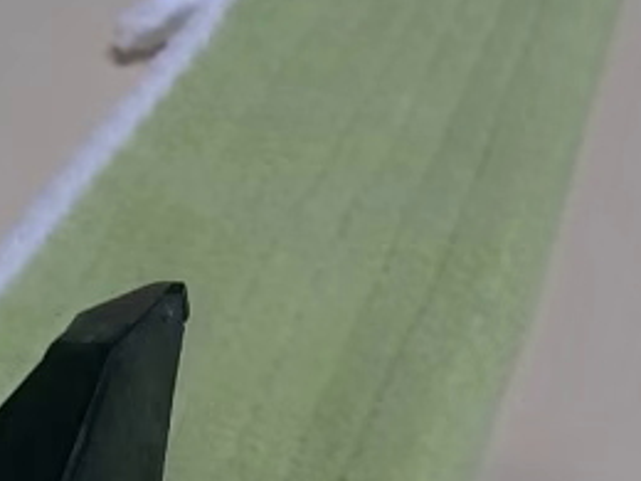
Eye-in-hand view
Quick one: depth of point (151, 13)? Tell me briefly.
Point (151, 13) is at a depth of 29 centimetres.
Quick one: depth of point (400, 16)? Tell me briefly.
Point (400, 16) is at a depth of 29 centimetres.
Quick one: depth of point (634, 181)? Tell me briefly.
Point (634, 181) is at a depth of 25 centimetres.
